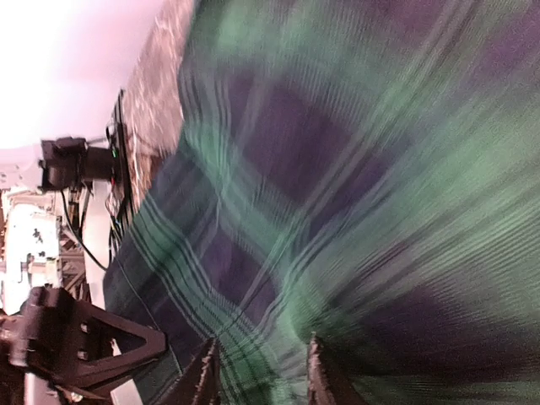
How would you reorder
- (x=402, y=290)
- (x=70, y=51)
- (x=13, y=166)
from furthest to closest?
1. (x=70, y=51)
2. (x=13, y=166)
3. (x=402, y=290)

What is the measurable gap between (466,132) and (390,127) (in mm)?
26

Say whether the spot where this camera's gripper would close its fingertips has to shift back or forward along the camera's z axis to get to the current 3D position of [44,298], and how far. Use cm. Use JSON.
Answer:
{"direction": "forward", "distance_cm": 6.6}

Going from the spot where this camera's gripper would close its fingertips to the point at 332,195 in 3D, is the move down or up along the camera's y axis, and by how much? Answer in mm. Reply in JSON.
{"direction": "up", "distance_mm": 55}

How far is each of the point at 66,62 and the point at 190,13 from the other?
0.34 metres

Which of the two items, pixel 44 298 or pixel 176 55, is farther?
pixel 176 55

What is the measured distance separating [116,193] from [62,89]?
0.30 metres

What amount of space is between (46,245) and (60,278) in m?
0.47

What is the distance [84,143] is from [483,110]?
507 mm

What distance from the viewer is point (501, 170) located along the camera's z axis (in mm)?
59

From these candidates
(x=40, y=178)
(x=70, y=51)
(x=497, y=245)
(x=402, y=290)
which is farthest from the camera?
(x=70, y=51)

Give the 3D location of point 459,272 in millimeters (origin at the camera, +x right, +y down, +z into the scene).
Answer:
(54, 19, 66)

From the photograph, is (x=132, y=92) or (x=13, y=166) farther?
(x=132, y=92)

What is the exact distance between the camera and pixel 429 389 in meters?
0.07

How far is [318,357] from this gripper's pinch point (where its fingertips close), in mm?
24

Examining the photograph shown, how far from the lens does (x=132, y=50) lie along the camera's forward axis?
0.50 meters

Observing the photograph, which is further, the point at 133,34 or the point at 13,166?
the point at 133,34

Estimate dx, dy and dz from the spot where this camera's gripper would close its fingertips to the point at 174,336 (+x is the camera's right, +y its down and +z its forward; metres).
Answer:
(-0.062, 0.041, 0.088)

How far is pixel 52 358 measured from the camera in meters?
0.14

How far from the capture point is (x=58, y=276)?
8.724 feet

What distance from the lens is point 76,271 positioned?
2922 mm

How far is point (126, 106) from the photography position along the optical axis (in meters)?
0.49

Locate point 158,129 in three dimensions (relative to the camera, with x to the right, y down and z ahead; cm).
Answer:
(-13.2, -9.3, 34.3)

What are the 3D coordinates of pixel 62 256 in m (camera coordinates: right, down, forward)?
(-2.444, 0.655, 2.903)

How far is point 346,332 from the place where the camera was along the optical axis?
96mm

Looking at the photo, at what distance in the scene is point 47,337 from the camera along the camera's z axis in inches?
5.81

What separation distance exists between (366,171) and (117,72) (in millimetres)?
617
